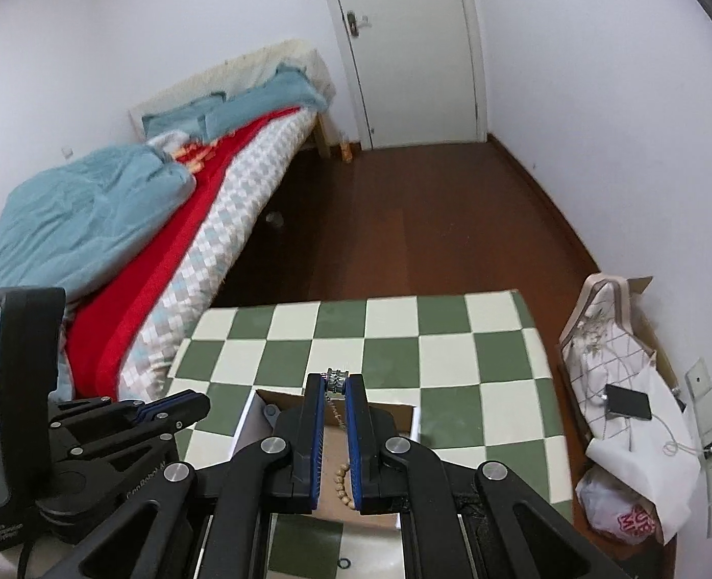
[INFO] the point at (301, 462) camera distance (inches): 2.7
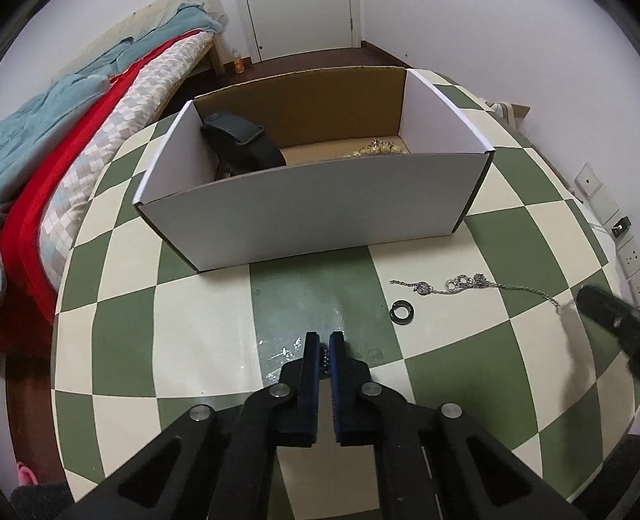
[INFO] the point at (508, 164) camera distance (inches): 7.6
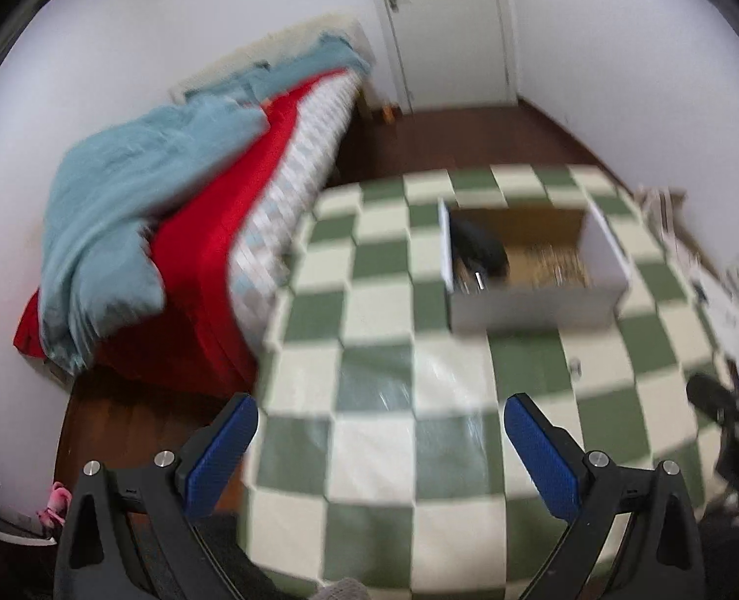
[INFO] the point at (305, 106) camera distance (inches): 36.9
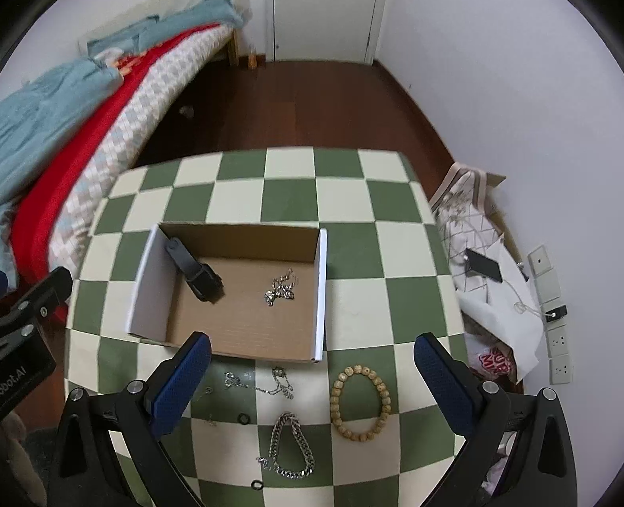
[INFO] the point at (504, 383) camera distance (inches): 22.6
